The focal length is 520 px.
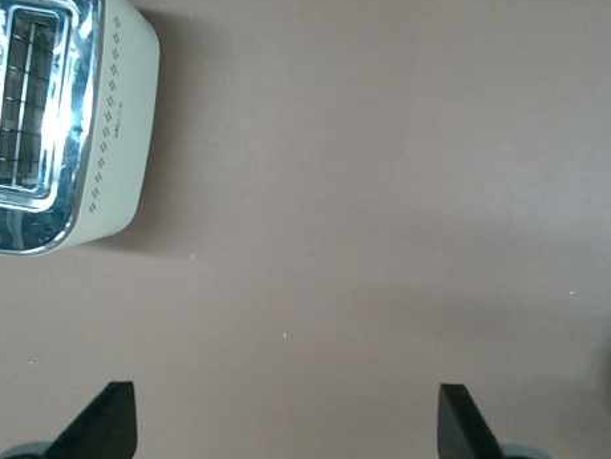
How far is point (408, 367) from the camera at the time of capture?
1.989 ft

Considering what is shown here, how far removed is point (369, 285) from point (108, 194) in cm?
29.8

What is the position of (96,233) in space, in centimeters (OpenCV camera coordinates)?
(-19.9, 0.4, 49.3)

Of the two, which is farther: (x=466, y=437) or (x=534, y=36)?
(x=534, y=36)

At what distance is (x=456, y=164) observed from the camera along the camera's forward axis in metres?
0.58

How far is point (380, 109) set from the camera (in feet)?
1.89

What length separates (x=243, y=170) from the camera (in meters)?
0.58

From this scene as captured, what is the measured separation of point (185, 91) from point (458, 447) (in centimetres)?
52.4

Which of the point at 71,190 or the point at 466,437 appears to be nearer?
the point at 466,437

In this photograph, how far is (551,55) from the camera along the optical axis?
56.8 centimetres

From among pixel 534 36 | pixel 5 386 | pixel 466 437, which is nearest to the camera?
pixel 466 437

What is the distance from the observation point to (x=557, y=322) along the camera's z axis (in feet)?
1.97

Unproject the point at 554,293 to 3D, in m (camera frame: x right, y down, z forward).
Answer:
(0.293, 0.075, 0.596)

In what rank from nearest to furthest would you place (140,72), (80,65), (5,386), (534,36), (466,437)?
(466,437), (80,65), (140,72), (534,36), (5,386)

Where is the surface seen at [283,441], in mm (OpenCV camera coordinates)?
(-26, 251, 617)

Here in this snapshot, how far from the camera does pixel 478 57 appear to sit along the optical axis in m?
0.57

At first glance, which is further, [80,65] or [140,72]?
[140,72]

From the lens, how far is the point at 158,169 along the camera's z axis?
1.917 ft

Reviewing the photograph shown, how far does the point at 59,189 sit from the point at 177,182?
7.01 inches

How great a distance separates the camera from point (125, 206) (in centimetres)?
53.0

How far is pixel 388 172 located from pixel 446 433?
1.518 ft

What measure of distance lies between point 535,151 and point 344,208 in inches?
9.01

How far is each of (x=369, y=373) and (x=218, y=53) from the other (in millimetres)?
404
